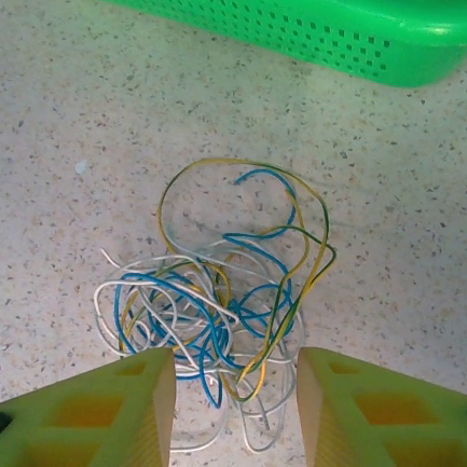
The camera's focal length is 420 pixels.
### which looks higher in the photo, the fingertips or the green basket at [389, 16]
the green basket at [389, 16]

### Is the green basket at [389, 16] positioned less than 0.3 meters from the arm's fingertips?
yes

